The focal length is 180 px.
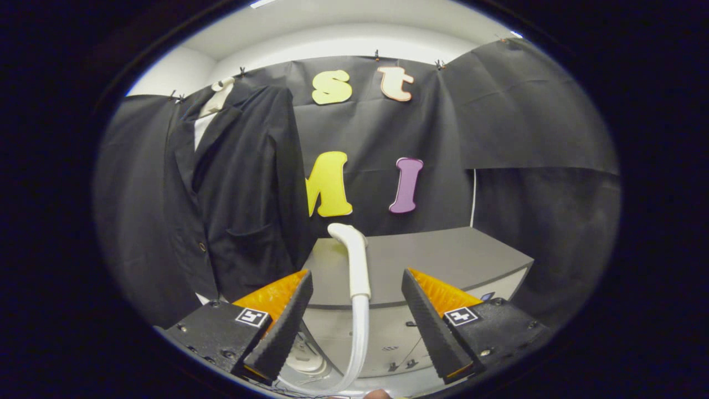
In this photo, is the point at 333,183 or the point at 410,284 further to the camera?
the point at 333,183

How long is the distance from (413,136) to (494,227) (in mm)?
587

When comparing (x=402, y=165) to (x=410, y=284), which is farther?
(x=402, y=165)

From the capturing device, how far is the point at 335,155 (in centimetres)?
72.5

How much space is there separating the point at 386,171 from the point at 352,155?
16.4cm

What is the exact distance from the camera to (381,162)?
0.731 metres

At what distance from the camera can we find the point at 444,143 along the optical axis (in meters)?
0.694

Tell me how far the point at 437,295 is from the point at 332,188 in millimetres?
690

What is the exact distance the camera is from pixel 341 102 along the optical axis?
688 millimetres

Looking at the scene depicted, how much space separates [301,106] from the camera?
685 millimetres

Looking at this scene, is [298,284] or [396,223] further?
[396,223]

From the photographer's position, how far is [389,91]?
26.24 inches

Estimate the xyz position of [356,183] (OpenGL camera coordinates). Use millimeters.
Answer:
(-13, 93, -745)

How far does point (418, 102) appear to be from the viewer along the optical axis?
2.230ft

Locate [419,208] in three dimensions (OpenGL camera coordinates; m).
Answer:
(0.266, -0.025, -0.762)

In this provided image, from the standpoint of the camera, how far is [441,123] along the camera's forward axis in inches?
26.95

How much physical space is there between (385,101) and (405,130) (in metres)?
0.184
